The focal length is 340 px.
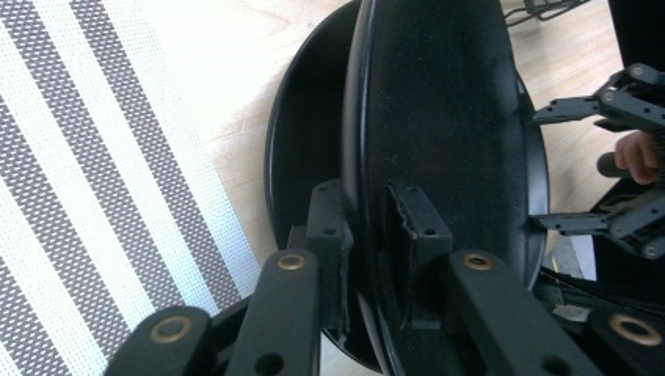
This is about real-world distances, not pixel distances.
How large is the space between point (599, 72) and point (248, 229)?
0.435 metres

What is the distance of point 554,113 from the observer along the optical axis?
22.0 cm

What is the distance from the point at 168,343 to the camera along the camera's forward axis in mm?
54

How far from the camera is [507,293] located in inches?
2.46

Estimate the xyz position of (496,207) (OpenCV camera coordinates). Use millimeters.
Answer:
(97, 12, 201)

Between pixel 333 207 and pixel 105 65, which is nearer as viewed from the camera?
pixel 333 207

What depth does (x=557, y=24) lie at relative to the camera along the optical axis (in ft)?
1.116

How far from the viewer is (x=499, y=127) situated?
0.205 m

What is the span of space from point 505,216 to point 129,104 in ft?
0.689

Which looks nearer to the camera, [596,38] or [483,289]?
[483,289]

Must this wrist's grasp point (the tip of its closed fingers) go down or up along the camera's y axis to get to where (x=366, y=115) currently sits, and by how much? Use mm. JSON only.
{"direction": "up", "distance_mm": 25}

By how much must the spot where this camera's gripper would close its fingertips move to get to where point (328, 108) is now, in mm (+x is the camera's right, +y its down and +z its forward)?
(-12, -47, 57)

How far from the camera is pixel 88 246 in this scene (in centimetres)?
13.6

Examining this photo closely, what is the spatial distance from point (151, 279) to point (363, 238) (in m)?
0.110

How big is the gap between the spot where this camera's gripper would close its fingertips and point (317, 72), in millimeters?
79

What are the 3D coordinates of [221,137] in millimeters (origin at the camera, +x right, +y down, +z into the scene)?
(-54, -25, 166)

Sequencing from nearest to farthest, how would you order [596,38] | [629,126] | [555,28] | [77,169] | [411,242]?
[411,242], [77,169], [629,126], [555,28], [596,38]

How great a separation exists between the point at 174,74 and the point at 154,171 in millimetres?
46

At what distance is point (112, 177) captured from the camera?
141 mm

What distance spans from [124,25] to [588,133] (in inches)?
16.70

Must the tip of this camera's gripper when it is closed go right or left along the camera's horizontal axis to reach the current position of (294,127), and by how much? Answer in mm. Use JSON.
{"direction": "left", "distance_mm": 27}

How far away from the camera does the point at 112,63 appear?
143mm

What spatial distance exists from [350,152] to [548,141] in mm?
311

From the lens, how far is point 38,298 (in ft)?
0.418

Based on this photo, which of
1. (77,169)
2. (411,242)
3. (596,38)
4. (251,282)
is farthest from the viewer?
(596,38)

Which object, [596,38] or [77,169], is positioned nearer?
[77,169]

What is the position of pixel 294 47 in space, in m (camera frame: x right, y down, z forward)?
(-0.022, -0.078, 0.188)
